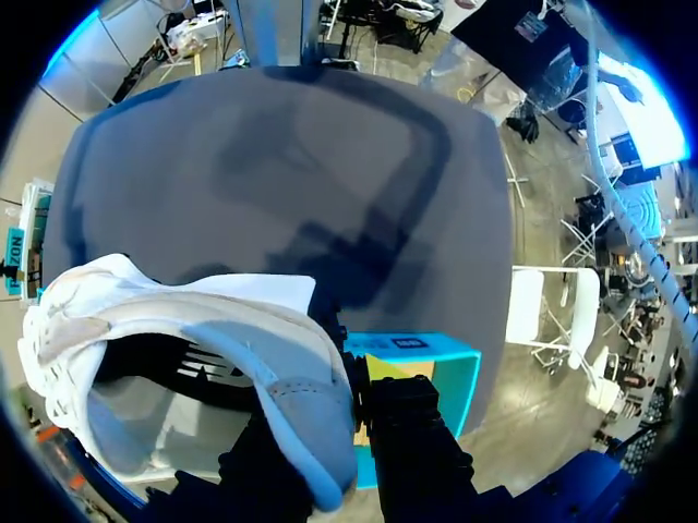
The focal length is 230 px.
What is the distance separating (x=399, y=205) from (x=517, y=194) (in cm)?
172.0

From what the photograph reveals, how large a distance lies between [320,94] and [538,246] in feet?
6.719

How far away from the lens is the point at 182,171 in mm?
380

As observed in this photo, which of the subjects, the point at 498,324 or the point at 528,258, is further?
the point at 528,258

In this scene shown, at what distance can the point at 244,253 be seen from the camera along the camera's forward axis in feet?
1.327

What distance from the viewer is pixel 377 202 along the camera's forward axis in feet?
1.467

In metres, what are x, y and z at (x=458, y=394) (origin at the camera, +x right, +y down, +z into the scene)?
(0.212, 0.244, 0.353)

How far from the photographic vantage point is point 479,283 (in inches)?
19.04

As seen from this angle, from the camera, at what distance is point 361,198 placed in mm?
442

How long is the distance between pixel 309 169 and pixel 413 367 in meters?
0.467

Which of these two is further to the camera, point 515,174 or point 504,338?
point 515,174

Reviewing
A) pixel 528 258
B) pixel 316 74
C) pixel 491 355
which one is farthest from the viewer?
pixel 528 258

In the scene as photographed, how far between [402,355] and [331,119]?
488 mm

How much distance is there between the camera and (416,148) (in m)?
0.466

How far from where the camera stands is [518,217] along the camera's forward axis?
145.2cm

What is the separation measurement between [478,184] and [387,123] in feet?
0.892

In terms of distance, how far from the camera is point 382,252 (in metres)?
0.446

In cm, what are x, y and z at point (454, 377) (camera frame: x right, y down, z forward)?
(21.0, 21.7, 38.0)

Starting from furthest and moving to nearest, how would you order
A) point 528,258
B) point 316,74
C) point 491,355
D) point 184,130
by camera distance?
point 528,258 → point 491,355 → point 316,74 → point 184,130

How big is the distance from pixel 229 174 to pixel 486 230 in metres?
0.601

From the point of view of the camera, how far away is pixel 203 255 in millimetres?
390

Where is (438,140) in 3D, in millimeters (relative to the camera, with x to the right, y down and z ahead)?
(228, -315, 477)

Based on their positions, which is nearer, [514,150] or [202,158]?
[202,158]
